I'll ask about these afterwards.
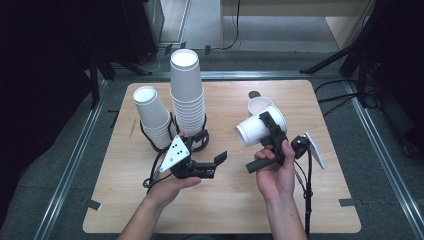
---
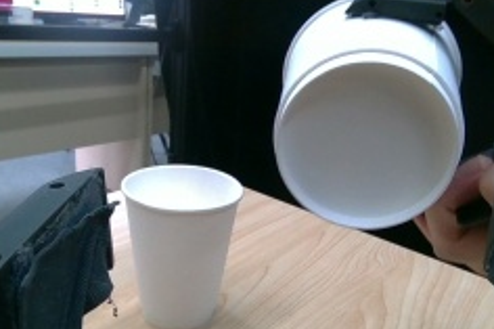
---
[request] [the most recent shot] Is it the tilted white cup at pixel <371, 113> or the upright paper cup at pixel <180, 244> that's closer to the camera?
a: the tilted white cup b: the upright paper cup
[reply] a
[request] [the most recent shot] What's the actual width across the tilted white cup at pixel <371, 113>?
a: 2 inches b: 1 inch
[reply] a
